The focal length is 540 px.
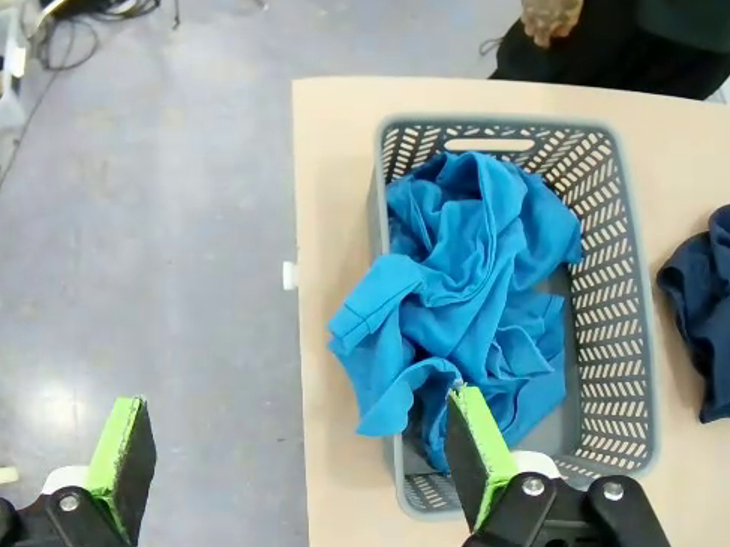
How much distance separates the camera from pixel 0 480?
1.112m

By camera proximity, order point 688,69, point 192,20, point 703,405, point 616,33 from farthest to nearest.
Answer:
point 192,20 > point 688,69 > point 616,33 > point 703,405

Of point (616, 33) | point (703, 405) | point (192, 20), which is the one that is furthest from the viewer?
point (192, 20)

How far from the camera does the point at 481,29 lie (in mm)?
1578

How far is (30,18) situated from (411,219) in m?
1.638

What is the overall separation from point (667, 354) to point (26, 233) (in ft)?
4.956

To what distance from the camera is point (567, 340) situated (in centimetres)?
51.6

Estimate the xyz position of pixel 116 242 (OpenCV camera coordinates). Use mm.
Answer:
(-658, -80, 1331)

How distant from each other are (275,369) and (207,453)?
273 millimetres

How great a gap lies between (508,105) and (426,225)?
0.736 feet

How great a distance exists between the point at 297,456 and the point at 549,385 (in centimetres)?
92.2

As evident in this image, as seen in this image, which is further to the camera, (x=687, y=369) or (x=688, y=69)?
(x=688, y=69)

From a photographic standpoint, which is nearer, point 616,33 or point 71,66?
point 616,33

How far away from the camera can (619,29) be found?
0.675 metres

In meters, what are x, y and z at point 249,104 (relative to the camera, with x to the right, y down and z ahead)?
(-0.320, -0.474, 1.443)

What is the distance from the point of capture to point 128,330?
128.9 cm

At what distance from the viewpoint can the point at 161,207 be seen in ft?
4.463

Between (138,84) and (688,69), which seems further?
(138,84)

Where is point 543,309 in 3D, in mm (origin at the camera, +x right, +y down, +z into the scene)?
(165, 34, 482)

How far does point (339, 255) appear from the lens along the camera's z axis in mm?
511

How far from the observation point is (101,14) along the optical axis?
4.788 ft

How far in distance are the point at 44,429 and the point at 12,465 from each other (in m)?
0.154

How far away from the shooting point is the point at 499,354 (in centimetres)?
41.5
